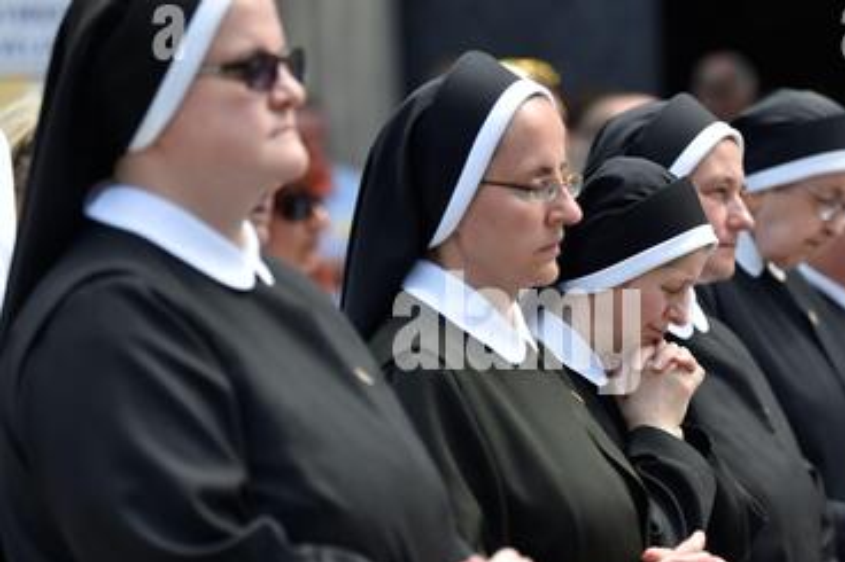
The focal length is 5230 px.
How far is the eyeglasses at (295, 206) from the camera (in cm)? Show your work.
Opposite edges: (274, 204), (322, 204)
True size ~ 13.7 cm
Size in pixels = 322 - 274 = 48 px
Depth = focal length * true size / size in pixels = 5230 * 13.7 / 48 = 1492.7 cm
